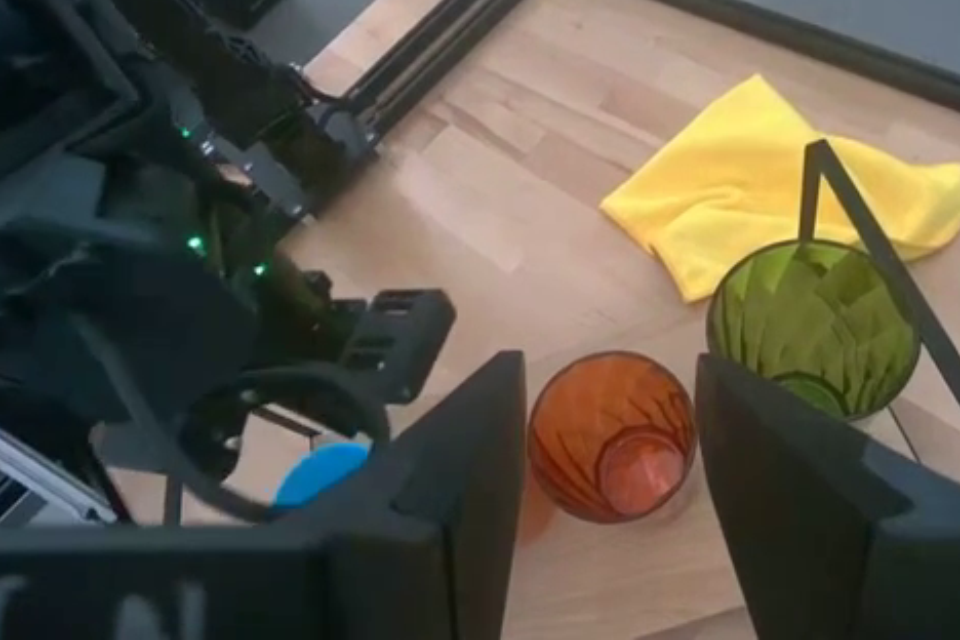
Input: How far ahead of your fingertips is the green tumbler at pixel (x=809, y=321), counting only the way the gripper faces? Measure in metres.
Output: Roughly 0.231 m.
Input: Is the green tumbler at pixel (x=809, y=321) leftward or rightward of the gripper?
Output: Right.
